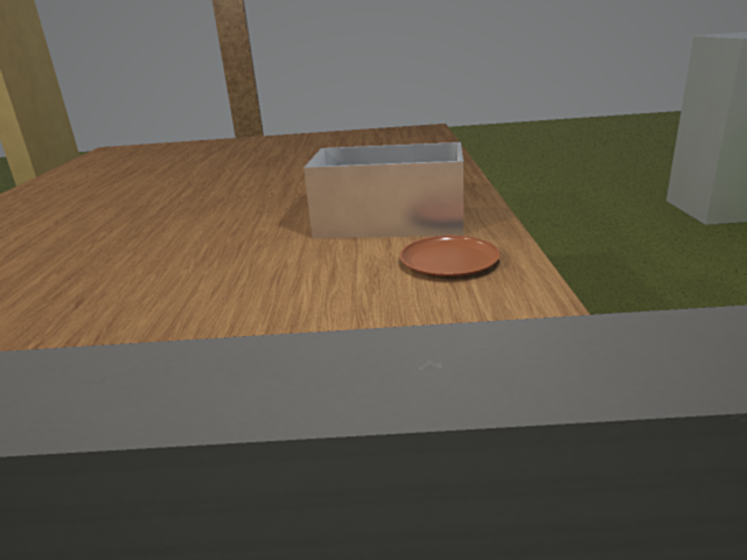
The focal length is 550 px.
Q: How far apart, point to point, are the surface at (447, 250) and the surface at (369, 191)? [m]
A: About 0.159 m.
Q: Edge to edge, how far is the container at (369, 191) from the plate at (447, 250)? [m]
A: About 0.033 m.
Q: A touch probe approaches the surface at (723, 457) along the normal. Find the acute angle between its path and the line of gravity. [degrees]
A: About 90°.
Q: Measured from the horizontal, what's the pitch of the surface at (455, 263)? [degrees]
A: About 0°.
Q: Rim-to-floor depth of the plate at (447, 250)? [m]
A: About 0.010 m.
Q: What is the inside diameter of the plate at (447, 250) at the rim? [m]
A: About 0.136 m.
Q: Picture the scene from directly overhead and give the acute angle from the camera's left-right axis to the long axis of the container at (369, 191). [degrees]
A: About 6°.
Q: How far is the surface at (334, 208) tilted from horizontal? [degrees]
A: About 90°.
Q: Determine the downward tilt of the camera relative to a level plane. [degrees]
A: About 25°.
